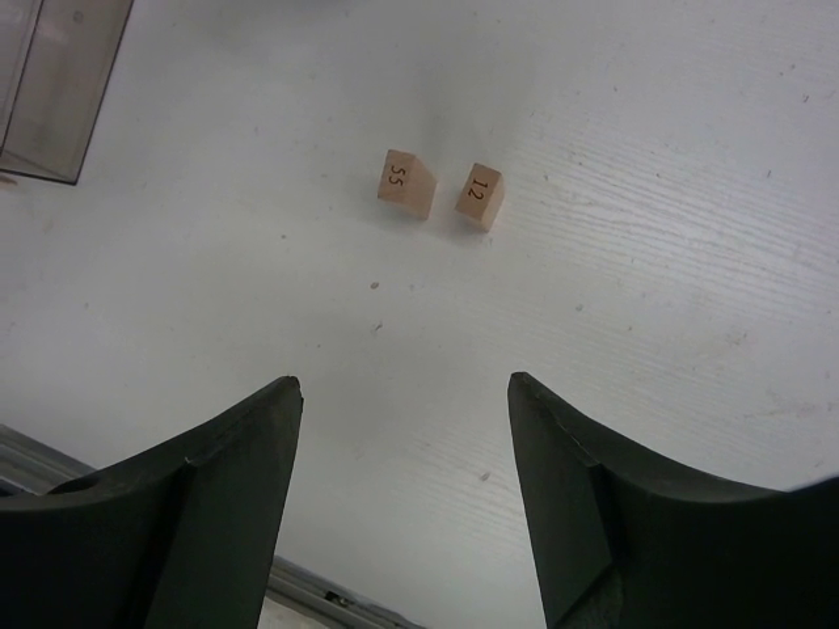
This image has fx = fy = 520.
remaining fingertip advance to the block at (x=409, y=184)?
0.133 m

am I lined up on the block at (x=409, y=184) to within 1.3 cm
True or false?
False

